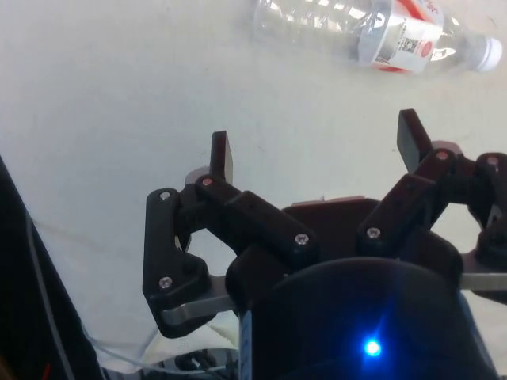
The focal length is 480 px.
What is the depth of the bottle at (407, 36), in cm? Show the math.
Actual size ≈ 20.2 cm
Opposite edges: (264, 36), (486, 36)
Apparent size = 486 - 264 = 222 px
Depth = focal length · actual size / apparent size = 480 · 20.2 / 222 = 43.7 cm
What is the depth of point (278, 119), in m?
0.527
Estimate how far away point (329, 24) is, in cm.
46.2
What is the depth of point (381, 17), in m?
0.404
